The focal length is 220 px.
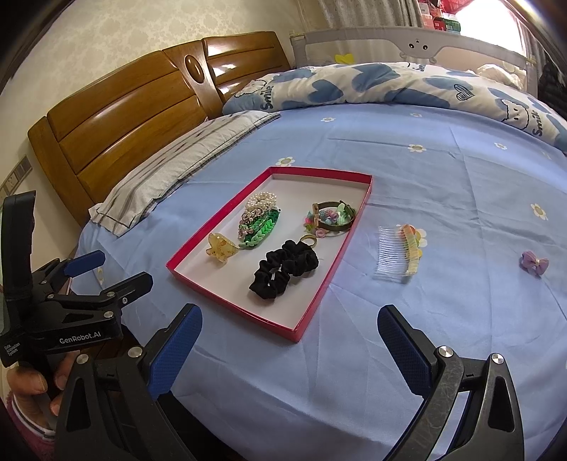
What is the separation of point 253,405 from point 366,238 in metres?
0.237

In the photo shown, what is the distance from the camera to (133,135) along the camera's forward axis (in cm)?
69.0

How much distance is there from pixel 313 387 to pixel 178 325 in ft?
0.448

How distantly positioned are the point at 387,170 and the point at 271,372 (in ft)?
1.285

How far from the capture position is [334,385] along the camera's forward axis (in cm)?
15.8

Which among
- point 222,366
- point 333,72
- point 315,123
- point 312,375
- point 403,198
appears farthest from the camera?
point 333,72

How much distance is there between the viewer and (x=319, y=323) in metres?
0.207

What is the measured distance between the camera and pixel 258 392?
16.6cm

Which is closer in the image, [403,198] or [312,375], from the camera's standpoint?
[312,375]

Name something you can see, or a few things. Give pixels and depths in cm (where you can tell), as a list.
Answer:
- red-rimmed tray [234,307]: 21.0 cm
- clear comb [399,254]
- purple bow [534,263]
- black scrunchie [284,268]: 23.9 cm

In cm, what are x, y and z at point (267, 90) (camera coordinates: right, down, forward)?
(-9.9, -71.0, 83.3)

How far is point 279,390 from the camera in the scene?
0.164 meters

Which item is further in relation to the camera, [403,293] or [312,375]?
[403,293]

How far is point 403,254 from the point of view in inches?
9.49

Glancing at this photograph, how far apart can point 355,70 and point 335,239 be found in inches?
34.09

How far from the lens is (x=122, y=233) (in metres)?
0.443

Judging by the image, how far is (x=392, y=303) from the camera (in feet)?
0.664

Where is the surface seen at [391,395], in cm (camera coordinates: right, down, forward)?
(8.7, 12.8, 13.7)
